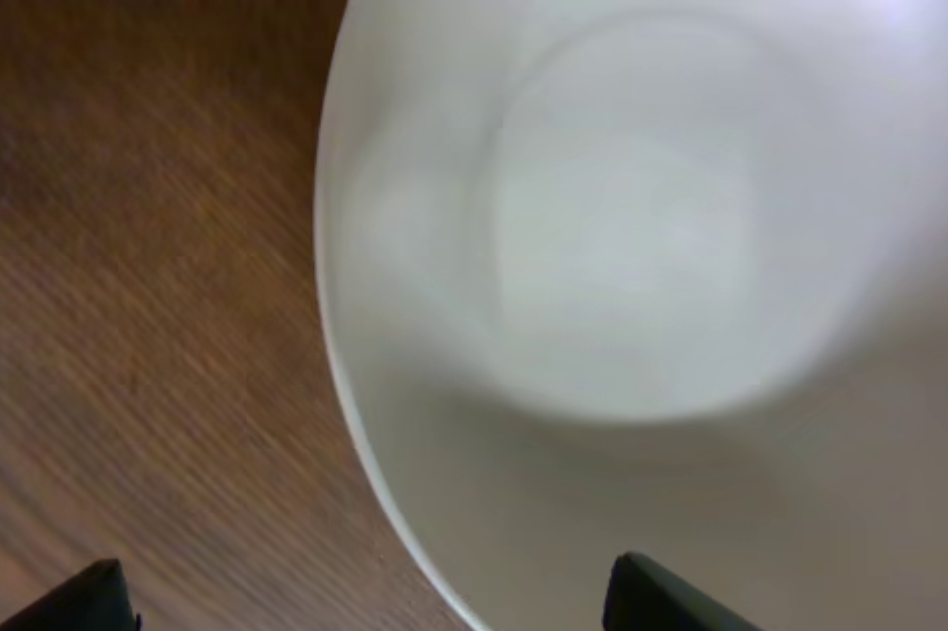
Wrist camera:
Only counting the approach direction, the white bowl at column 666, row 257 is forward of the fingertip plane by 0.096m.
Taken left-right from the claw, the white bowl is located 0.077m to the right.
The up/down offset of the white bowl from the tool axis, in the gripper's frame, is 0.022m up.
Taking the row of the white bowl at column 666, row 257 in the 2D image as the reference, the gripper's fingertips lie below it.
